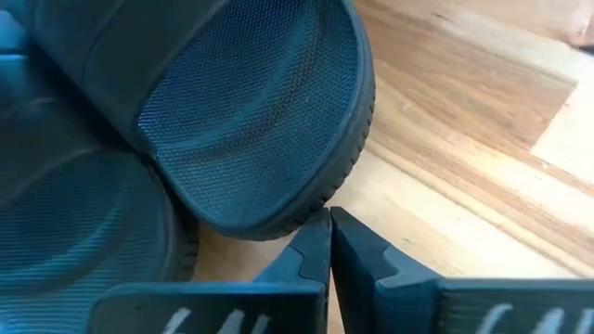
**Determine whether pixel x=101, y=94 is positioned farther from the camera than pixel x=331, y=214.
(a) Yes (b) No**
a

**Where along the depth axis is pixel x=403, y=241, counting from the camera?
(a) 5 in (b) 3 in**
a

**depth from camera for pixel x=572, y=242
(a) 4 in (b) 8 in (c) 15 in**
a

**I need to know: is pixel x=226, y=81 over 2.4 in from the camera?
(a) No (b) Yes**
b

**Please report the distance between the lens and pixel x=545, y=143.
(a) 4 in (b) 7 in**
a

